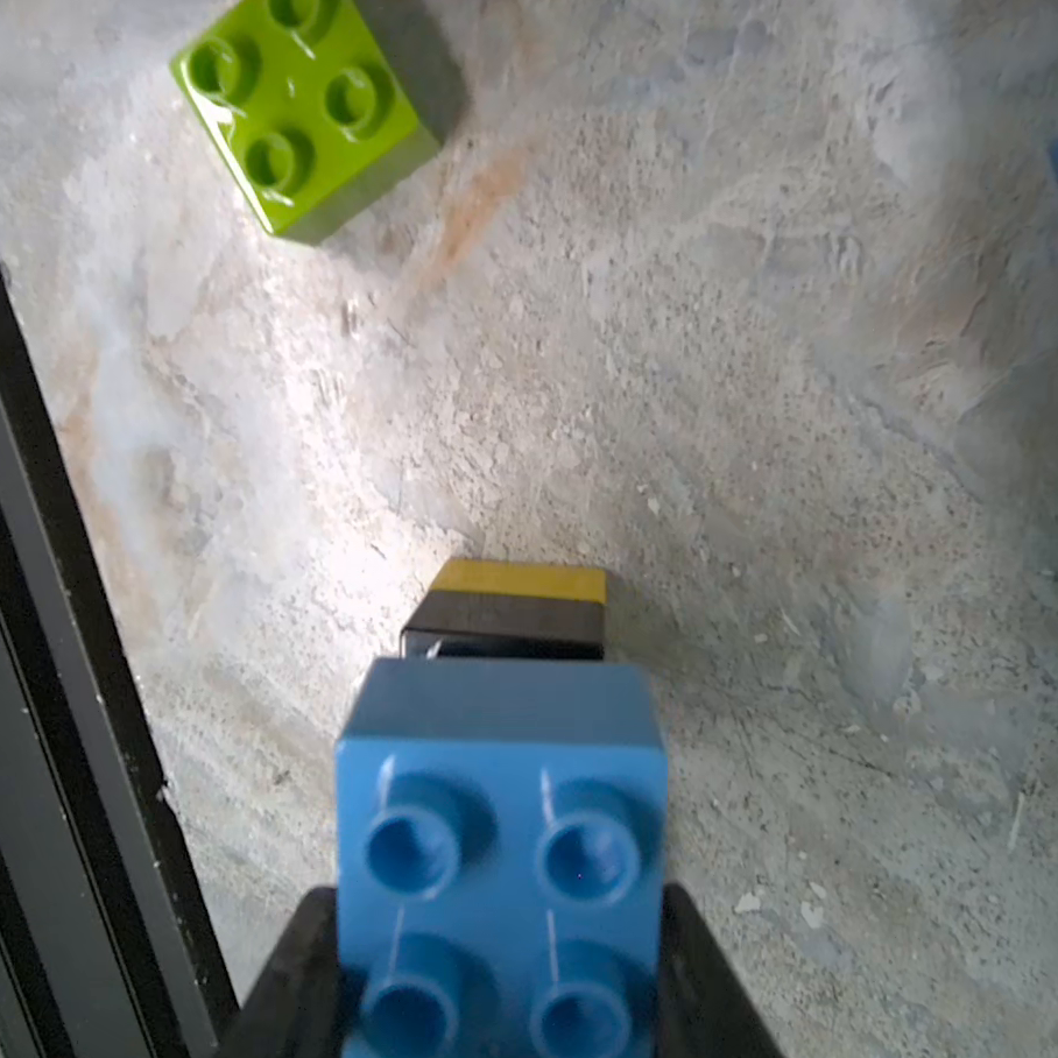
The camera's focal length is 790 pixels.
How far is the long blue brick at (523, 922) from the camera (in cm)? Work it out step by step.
Physical size: about 3.4 cm
Edge pixels: (339, 922), (658, 922)
Apparent size = 658 - 339 = 319 px
Distance from the camera = focal length * physical size / apparent size = 790 * 3.4 / 319 = 8.4 cm
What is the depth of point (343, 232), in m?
0.149
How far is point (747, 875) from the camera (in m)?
0.163
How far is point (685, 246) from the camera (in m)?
0.141
